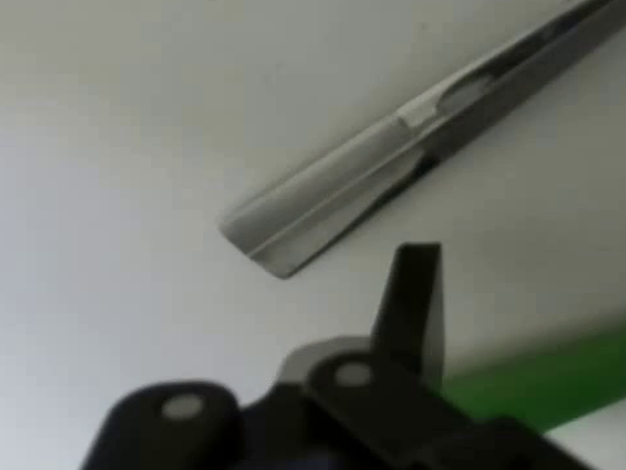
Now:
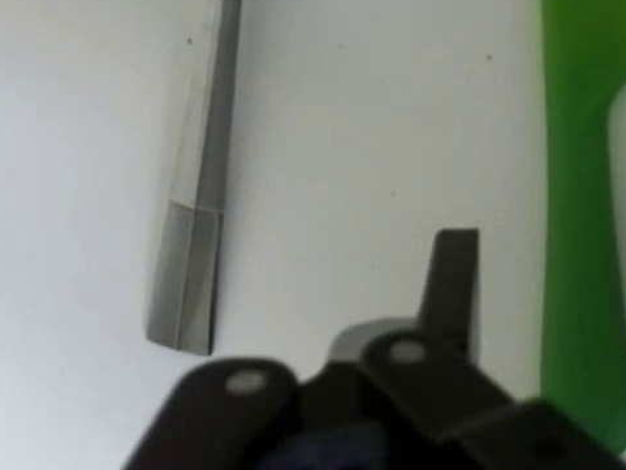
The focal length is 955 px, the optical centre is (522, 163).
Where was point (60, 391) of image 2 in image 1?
[32, 383]
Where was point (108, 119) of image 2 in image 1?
[63, 70]
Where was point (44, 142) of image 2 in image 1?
out of view
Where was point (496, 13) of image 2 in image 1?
out of view
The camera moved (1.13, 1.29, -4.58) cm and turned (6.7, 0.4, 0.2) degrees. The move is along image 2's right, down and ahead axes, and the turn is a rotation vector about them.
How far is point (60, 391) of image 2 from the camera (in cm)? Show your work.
Match in image 1: (32, 383)
Lens distortion: small
Without the rotation = (32, 383) rotated by (-6.7, -0.4, -0.2) degrees = (7, 507)
Shift in y = 507 - 391 = 116 px
Pixels from centre = 507 - 163 = 344 px
Depth = (focal length · move down - pixels from centre · move ahead) / shift = (955 · 1.29 - 344 · (-4.58)) / 116 = (1231.95 - (-1575.52)) / 116 = 2807.47 / 116 = 24.2 cm
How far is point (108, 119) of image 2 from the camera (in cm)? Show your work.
Match in image 1: (63, 70)
Lens distortion: small
Without the rotation = (63, 70) rotated by (-6.7, -0.4, -0.2) degrees = (57, 183)
Shift in y = 183 - 119 = 64 px
Pixels from centre = 183 - 163 = 20 px
Depth = (focal length · move down - pixels from centre · move ahead) / shift = (955 · 1.29 - 20 · (-4.58)) / 64 = (1231.95 - (-91.6)) / 64 = 1323.55 / 64 = 20.7 cm
